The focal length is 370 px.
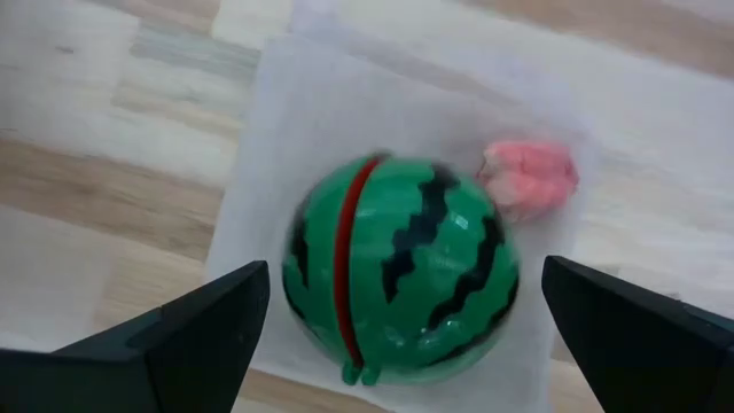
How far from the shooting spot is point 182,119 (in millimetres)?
151

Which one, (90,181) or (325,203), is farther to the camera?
(90,181)

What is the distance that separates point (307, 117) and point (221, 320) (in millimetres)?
79

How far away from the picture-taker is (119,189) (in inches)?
5.81

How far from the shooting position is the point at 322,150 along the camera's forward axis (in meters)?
0.131

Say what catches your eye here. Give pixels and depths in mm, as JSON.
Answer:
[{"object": "green striped toy watermelon", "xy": [396, 270], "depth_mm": 81}]

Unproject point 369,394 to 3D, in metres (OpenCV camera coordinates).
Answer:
(0.000, 0.066, 0.133)

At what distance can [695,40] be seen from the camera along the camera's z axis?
16.1 cm

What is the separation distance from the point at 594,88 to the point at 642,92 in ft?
0.069

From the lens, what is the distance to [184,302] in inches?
3.02

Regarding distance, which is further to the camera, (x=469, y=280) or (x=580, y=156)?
(x=580, y=156)

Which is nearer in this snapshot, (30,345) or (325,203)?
(325,203)

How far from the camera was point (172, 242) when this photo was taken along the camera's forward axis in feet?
0.476

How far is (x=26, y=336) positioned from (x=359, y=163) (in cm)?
14.8

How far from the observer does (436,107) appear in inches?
5.19

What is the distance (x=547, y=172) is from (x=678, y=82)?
9.8cm

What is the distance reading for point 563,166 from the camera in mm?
119

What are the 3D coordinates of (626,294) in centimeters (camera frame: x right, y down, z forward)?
(5.5, 1.8, 7.9)
